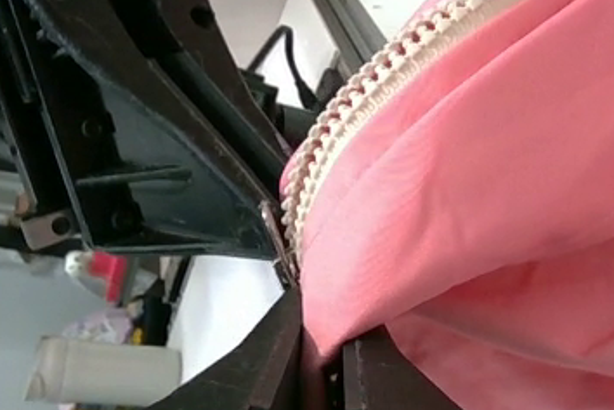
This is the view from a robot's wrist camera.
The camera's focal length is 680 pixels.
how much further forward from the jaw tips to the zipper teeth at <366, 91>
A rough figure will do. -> 1 inch.
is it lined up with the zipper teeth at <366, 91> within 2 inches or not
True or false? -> True.
